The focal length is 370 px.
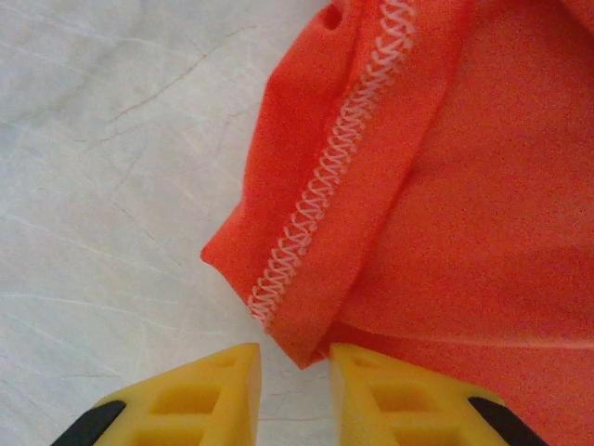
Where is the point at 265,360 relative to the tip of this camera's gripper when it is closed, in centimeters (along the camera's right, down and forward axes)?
(-0.8, 0.5, 1.4)

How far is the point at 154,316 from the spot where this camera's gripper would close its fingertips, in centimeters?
4.6

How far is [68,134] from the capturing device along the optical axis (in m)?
0.096

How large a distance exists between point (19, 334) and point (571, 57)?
0.171m

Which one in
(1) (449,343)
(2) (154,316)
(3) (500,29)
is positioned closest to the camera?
(3) (500,29)

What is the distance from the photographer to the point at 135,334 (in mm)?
114

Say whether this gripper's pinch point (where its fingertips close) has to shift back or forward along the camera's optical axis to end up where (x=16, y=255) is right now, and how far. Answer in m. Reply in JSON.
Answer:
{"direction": "forward", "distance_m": 0.021}

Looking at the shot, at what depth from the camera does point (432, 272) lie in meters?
0.085

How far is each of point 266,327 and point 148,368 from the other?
53mm

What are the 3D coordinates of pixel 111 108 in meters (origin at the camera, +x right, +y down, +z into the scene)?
(-0.046, -0.029, 0.092)

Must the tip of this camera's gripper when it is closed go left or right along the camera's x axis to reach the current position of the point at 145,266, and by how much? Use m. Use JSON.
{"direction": "left", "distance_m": 0.043}

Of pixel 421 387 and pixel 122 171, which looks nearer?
pixel 421 387

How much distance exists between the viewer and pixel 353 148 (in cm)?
7.6

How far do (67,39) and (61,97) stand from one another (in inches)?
0.56

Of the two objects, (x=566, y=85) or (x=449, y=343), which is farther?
(x=449, y=343)

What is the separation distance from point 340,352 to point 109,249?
71mm

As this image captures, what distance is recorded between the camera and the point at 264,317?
88 mm

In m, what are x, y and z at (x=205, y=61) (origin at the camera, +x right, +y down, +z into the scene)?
(-0.020, -0.037, 0.083)

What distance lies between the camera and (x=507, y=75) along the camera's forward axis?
0.228ft

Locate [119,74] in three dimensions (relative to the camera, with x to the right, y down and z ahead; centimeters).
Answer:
(-4.2, -3.7, 8.8)

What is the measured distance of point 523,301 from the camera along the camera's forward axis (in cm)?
8.2

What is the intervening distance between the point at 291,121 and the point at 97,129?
0.053 metres

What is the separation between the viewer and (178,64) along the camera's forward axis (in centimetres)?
8.5

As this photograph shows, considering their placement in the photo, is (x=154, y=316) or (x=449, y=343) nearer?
(x=449, y=343)

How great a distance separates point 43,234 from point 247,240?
0.069m

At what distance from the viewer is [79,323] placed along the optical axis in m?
0.117

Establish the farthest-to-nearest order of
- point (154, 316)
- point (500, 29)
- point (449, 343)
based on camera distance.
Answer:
point (154, 316)
point (449, 343)
point (500, 29)
